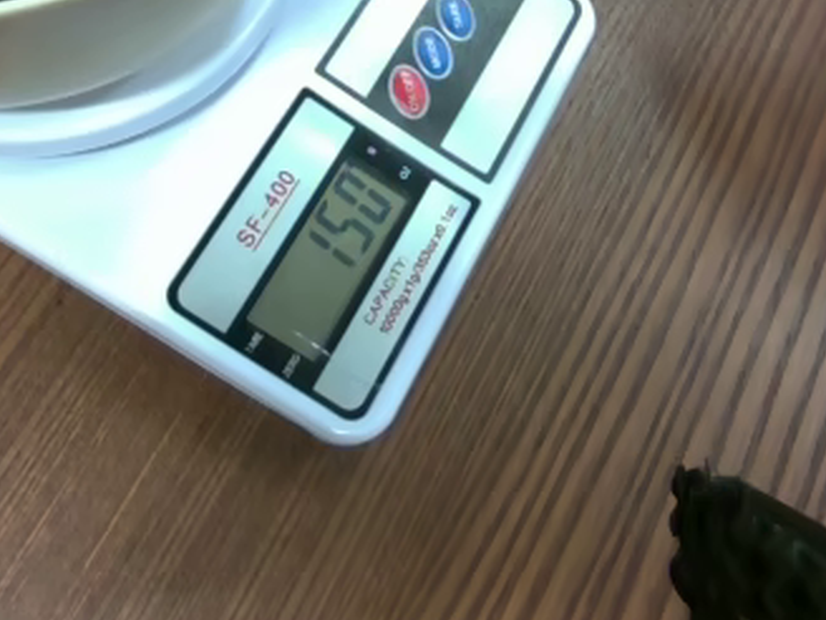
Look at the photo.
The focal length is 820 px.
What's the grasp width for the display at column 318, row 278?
roughly 0.8in
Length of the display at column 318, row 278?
roughly 2.0in
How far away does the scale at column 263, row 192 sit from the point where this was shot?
roughly 8.2in
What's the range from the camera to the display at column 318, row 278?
roughly 8.1in
